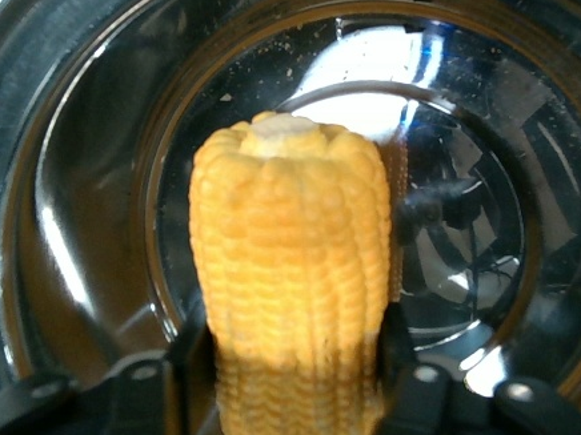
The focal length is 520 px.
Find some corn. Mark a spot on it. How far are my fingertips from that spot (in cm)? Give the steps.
Where the fingertips would meet: pixel (302, 330), depth ≈ 16.4 cm
Corn: pixel (289, 193), depth ≈ 11.4 cm
Forward = object depth − fingertip depth = 11.4 − 16.4 = -5.0 cm
Right of the fingertips ≈ 0.1 cm
Down from the fingertips ≈ -4.9 cm
Total distance = √(forward² + right² + down²) = √((-5.0)² + 0.1² + (-4.9)²) = 7.0 cm
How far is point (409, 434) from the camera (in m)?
0.090
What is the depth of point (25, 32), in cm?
12.9
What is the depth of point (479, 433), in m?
0.104
